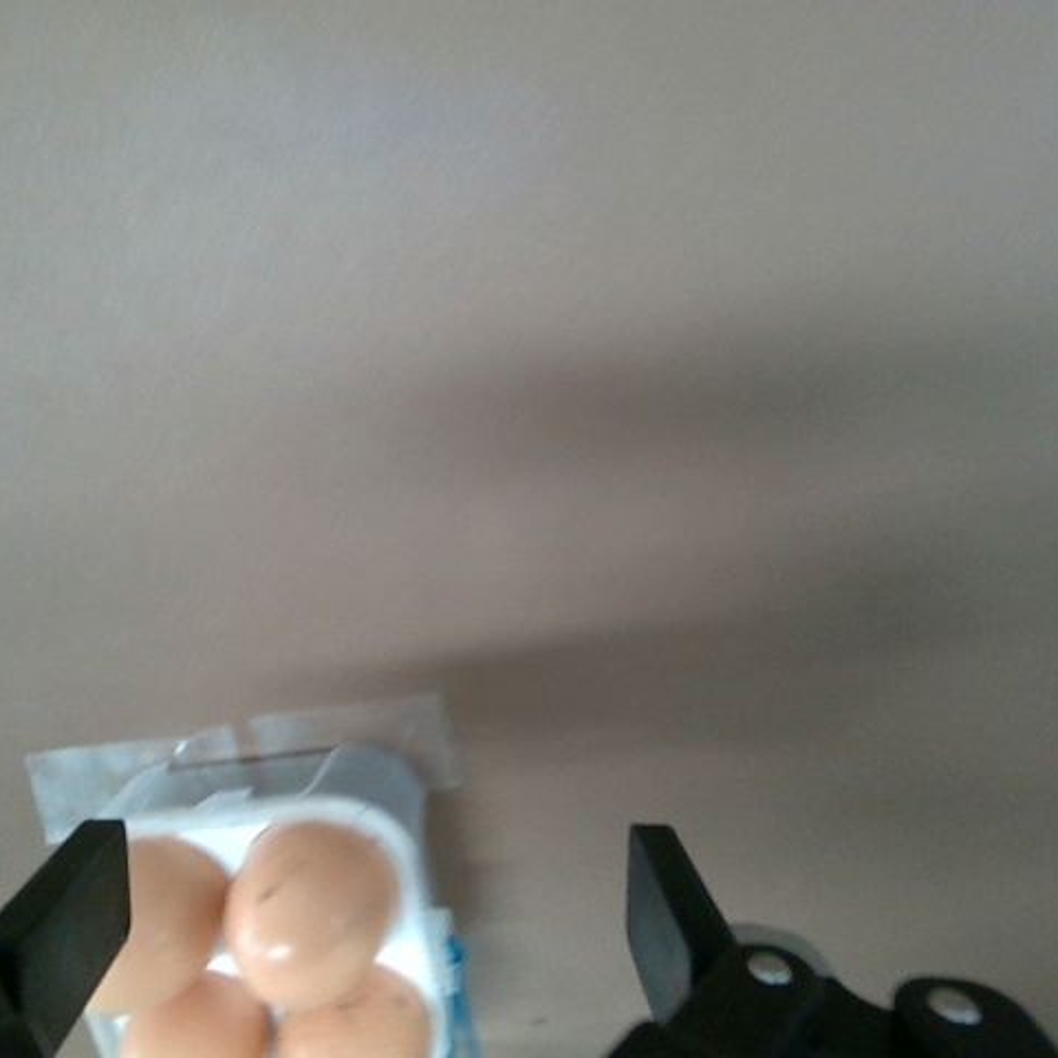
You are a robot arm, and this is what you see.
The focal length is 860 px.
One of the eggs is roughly 41 mm across.
